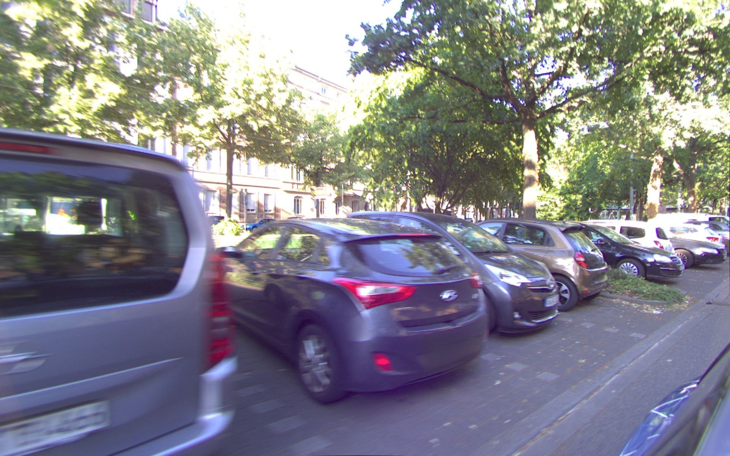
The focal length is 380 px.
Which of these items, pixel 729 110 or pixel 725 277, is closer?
pixel 725 277

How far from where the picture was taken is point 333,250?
10.5 feet

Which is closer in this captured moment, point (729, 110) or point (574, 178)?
point (729, 110)

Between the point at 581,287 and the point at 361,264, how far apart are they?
166 inches

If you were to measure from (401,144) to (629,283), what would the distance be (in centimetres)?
866

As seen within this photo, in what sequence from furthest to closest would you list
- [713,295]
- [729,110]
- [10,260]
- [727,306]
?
1. [729,110]
2. [713,295]
3. [727,306]
4. [10,260]

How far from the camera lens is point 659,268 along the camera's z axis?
9.25 meters

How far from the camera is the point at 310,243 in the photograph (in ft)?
12.1

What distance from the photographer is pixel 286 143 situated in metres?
25.5

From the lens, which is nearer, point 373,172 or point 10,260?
point 10,260

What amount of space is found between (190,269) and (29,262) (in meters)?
1.33

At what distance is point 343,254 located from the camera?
322 centimetres

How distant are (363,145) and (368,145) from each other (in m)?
0.95

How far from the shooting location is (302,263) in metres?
3.48

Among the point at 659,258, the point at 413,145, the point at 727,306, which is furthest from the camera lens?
the point at 413,145

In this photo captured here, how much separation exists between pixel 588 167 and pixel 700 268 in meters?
28.6

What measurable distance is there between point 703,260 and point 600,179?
22.9 meters

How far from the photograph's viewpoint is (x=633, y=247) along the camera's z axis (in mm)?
9625

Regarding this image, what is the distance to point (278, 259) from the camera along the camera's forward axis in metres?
3.85

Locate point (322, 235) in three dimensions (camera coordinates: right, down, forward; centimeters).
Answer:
(-35, 11, 350)

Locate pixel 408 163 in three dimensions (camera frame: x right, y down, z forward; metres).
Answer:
(1.97, -2.35, 15.38)

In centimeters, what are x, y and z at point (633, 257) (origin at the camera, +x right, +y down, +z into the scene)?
(699, 83, 965)

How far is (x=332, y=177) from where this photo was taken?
32.8 metres
